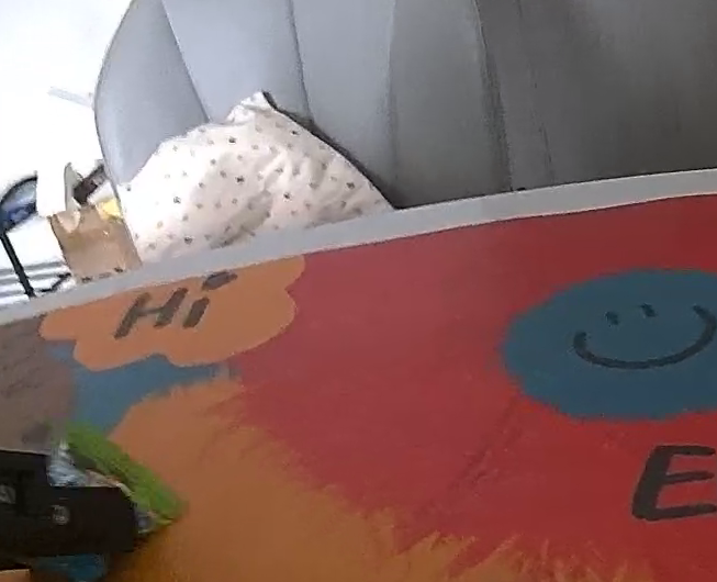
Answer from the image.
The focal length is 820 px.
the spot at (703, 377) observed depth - 23.1 centimetres
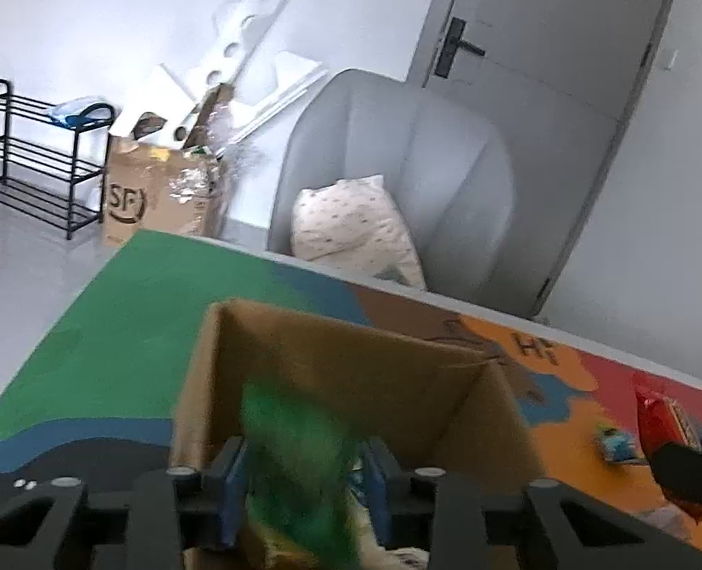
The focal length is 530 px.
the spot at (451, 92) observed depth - 181.1 centimetres
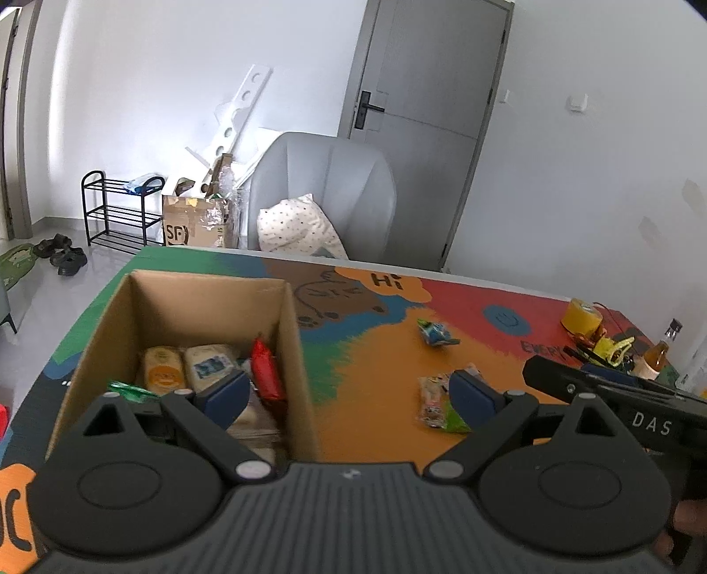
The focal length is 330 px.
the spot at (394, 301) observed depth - 50.1 centimetres
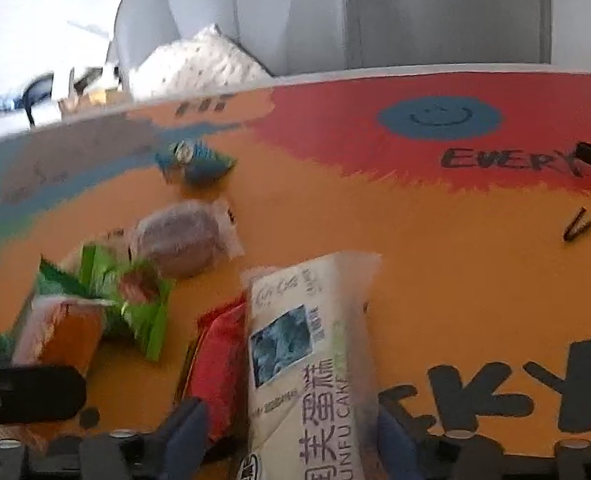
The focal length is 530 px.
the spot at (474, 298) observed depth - 22.7 centimetres
